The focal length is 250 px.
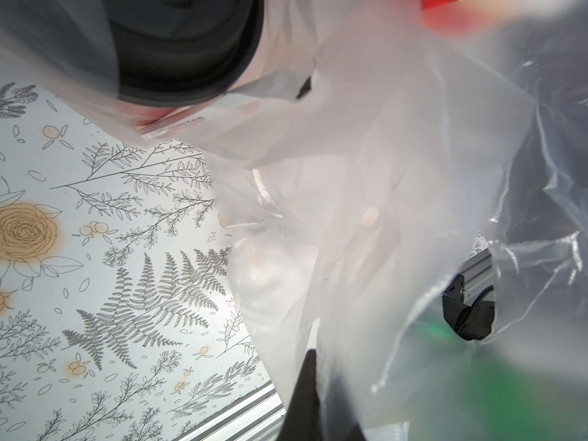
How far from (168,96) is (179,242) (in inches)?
7.80

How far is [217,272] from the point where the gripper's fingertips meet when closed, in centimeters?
21.4

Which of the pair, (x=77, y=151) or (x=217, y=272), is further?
(x=217, y=272)

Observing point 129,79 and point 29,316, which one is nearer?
point 129,79

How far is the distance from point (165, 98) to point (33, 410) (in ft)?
1.00

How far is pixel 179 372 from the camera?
0.29m

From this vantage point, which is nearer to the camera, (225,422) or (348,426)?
(348,426)

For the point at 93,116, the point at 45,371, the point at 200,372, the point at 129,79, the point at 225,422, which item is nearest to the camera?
the point at 129,79

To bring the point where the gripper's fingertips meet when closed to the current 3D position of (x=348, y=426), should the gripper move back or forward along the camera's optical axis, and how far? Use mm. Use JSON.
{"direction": "back", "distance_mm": 36}

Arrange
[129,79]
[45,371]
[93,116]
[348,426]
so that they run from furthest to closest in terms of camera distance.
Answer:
[45,371], [93,116], [129,79], [348,426]

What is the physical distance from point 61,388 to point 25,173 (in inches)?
7.08

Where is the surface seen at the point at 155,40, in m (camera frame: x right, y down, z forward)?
(-0.042, -0.051, 0.079)

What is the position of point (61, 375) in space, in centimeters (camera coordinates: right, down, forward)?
(-20.7, 13.0, 24.3)

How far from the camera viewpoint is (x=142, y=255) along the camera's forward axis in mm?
254

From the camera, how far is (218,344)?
303mm

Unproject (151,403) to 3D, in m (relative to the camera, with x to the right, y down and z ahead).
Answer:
(-0.151, 0.183, 0.280)

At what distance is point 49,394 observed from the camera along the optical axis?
242mm

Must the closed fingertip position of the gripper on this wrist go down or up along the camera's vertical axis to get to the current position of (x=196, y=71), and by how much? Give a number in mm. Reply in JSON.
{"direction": "up", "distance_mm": 100}

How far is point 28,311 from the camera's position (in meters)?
0.23

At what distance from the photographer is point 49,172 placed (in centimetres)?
21.6

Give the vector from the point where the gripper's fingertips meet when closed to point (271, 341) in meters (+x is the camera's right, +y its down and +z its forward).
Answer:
(-0.035, 0.092, 0.220)

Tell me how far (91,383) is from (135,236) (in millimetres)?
137

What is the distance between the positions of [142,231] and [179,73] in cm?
20.1

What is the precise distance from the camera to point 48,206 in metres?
0.22

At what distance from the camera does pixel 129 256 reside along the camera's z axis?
249 millimetres

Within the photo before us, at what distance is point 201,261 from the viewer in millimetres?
278

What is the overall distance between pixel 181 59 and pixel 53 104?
0.20 m
